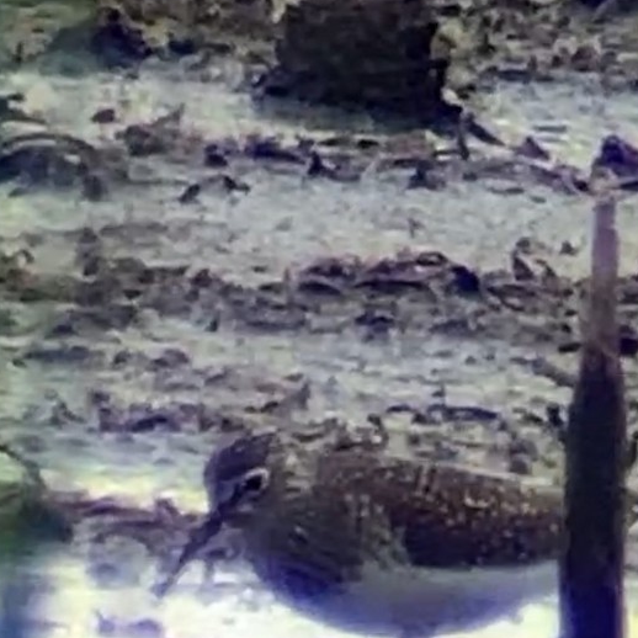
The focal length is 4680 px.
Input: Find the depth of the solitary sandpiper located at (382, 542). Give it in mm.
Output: 1908
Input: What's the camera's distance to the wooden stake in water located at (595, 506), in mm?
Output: 1923
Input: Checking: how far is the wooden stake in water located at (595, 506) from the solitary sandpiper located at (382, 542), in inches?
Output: 3.5
